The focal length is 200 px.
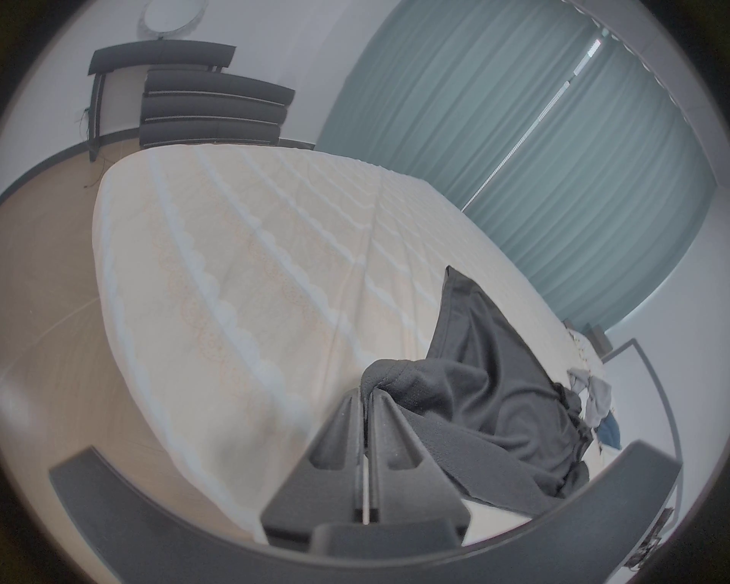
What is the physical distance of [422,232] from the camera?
1.413ft

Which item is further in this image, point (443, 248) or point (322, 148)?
point (322, 148)

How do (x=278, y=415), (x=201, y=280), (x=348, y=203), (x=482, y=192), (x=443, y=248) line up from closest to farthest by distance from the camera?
(x=278, y=415), (x=201, y=280), (x=348, y=203), (x=443, y=248), (x=482, y=192)

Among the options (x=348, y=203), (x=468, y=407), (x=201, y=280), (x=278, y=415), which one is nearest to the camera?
(x=278, y=415)

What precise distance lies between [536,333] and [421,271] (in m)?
0.488

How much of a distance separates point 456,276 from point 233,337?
0.352 meters

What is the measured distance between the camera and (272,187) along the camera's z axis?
251 mm

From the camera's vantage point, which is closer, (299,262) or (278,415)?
(278,415)

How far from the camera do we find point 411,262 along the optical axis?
0.305 m

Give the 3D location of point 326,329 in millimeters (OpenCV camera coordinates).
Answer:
(-31, 32, 160)

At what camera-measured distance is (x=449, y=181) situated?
1339 mm

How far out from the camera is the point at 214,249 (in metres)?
0.148

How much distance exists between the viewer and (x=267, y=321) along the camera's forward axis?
138 mm

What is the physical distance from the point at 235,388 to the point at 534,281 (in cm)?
185.7

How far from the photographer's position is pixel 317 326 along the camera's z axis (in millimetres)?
158

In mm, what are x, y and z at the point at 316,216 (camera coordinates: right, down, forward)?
(-65, -102, 257)

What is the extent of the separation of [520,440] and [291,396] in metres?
0.268

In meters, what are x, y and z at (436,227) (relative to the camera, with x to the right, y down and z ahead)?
(0.203, -0.178, 0.519)

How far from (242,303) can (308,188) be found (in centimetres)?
24.7

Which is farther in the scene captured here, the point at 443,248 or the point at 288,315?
the point at 443,248

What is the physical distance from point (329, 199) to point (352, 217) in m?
0.053

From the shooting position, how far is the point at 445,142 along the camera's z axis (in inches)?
48.18

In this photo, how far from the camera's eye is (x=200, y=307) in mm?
116
